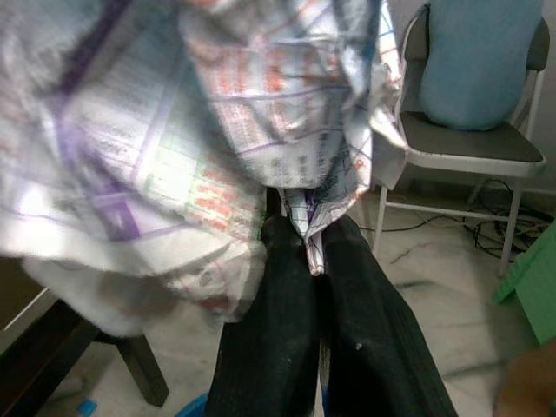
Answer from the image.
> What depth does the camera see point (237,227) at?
7.1 centimetres
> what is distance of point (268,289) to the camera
6.2 centimetres
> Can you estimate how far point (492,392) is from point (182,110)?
102.4 centimetres
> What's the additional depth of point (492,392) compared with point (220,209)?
75.7 centimetres
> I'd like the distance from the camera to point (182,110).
7.0 centimetres
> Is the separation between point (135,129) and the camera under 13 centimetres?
yes
